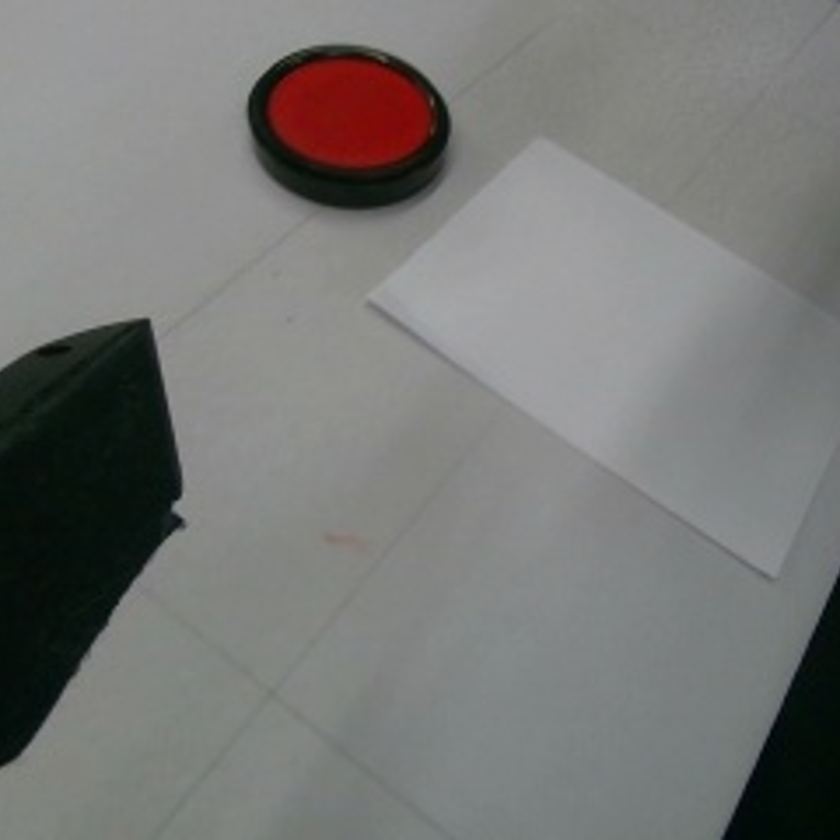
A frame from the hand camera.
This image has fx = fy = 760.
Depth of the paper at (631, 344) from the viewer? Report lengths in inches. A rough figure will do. 10 inches
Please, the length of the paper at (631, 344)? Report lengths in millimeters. 149 millimeters
